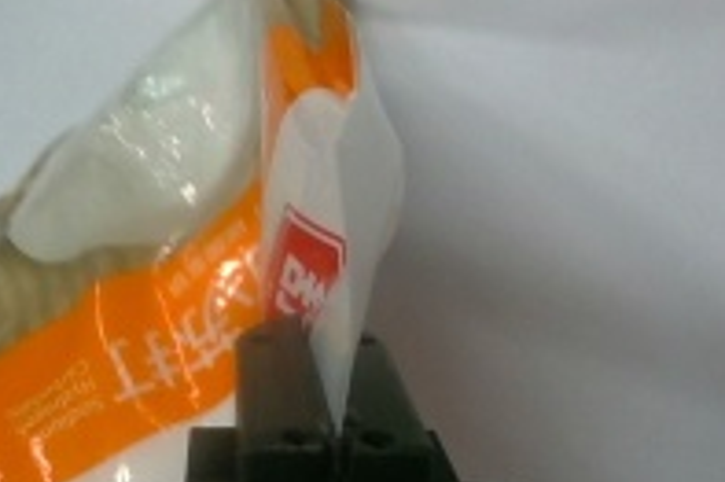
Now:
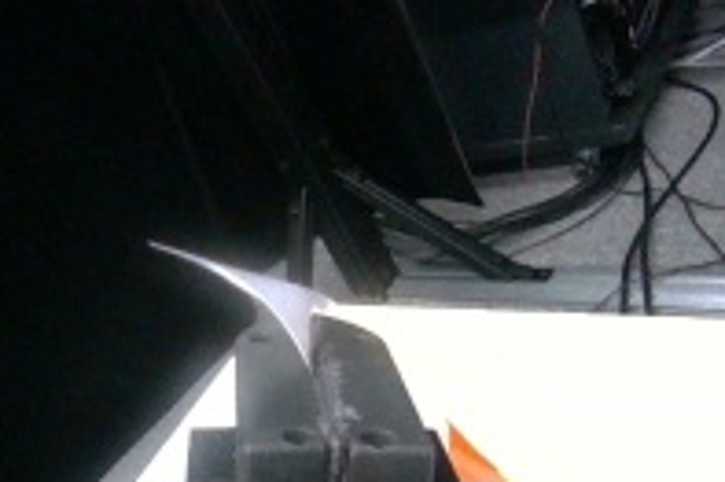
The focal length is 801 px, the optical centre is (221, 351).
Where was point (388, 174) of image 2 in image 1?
out of view
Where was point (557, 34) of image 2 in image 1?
out of view
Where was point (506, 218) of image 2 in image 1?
out of view
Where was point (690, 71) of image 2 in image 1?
out of view
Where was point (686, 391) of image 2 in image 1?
out of view
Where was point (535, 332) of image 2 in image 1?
out of view
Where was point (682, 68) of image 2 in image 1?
out of view
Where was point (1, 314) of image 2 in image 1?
out of view
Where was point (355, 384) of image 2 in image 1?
on the gripper
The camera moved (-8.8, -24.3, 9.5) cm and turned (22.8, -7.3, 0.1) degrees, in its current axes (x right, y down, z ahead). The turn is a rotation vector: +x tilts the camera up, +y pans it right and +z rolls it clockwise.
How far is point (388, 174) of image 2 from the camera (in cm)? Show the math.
In image 1: out of view, so can't triangulate
Depth ≈ 145.9 cm
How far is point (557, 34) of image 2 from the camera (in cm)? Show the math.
In image 1: out of view, so can't triangulate
Depth ≈ 139.3 cm
